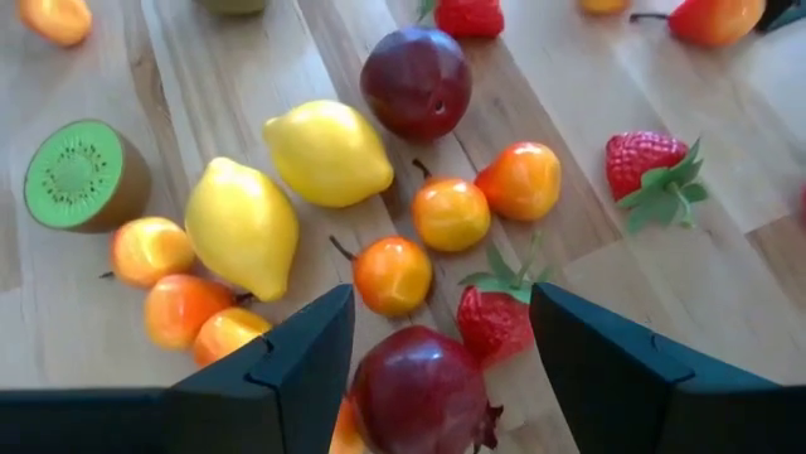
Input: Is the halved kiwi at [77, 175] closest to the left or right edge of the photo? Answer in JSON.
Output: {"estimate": "left"}
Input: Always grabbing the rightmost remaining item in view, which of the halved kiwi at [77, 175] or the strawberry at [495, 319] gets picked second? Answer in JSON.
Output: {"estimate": "the halved kiwi"}
